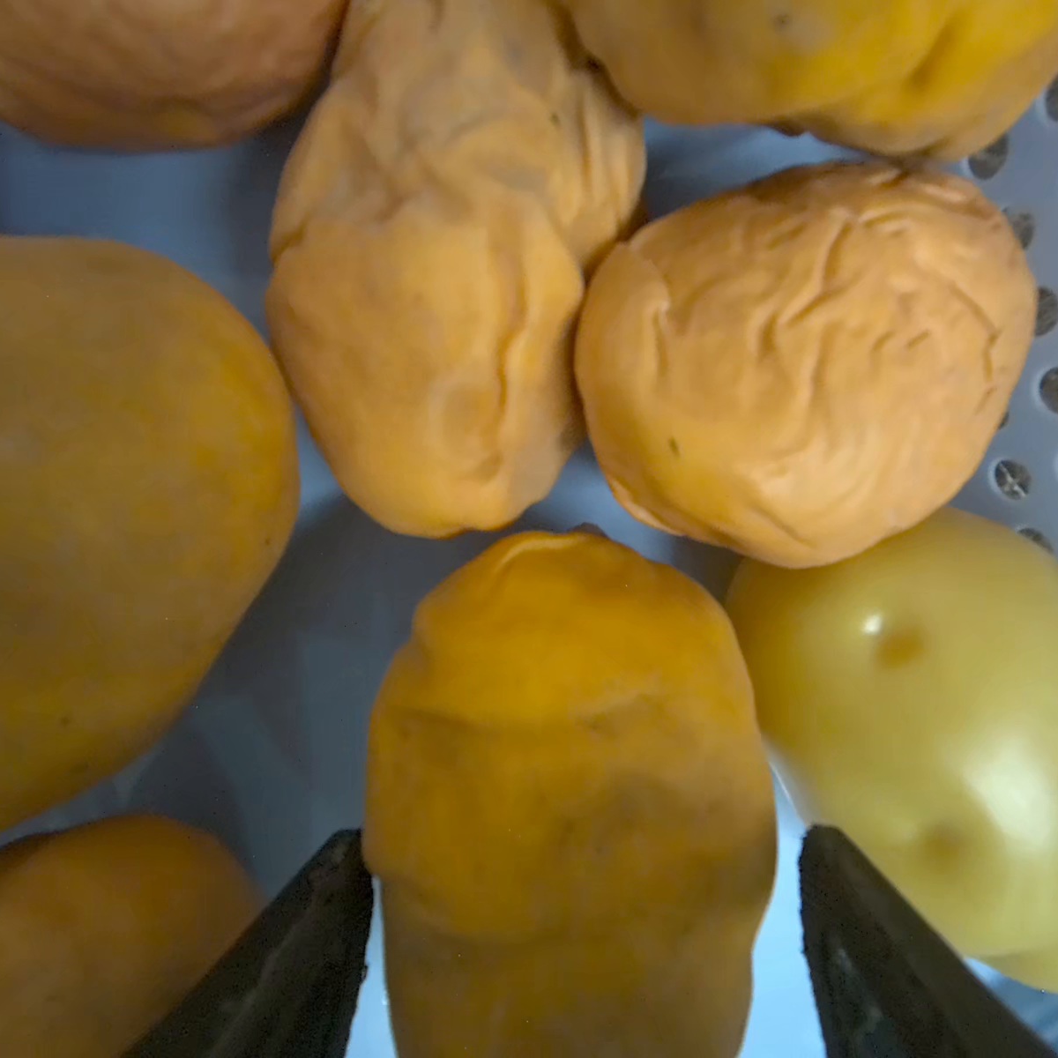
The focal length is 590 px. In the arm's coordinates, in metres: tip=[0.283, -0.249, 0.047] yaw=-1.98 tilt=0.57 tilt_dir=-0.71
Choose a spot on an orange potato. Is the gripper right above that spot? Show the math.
Orange potato: at (571, 733)
Going straight down, the gripper lands at: (585, 862)
Error right in the image ~ -0.005 m
Error up in the image ~ 0.025 m
Image right, in the arm's axes = (cos(yaw), sin(yaw)) = (cos(-1.98), sin(-1.98)) = (-0.398, -0.917)
Image up, in the arm's axes = (-sin(yaw), cos(yaw)) = (0.917, -0.398)
Move = error right * image right + error up * image up = -0.005 * (-0.398, -0.917) + 0.025 * (0.917, -0.398) = (0.025, -0.005) m
New position = tip + move = (0.283, -0.249) + (0.025, -0.005) = (0.308, -0.254) m
Length of the move = sqrt(0.025**2 + (-0.005)**2) = 0.025 m
Lined up (within 0.02 m)? 0.025 >= 0.02, so no
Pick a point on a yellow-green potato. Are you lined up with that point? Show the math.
Yellow-green potato: at (955, 751)
Going straight down, the gripper lands at: (585, 862)
Error right in the image ~ 0.056 m
Error up in the image ~ 0.018 m
Image right, in the arm's axes = (cos(yaw), sin(yaw)) = (cos(-1.98), sin(-1.98)) = (-0.398, -0.917)
Image up, in the arm's axes = (-sin(yaw), cos(yaw)) = (0.917, -0.398)
Move = error right * image right + error up * image up = 0.056 * (-0.398, -0.917) + 0.018 * (0.917, -0.398) = (-0.006, -0.059) m
New position = tip + move = (0.283, -0.249) + (-0.006, -0.059) = (0.277, -0.308) m
Length of the move = sqrt((-0.006)**2 + (-0.059)**2) = 0.059 m
Lined up (within 0.02 m)? 0.059 >= 0.02, so no
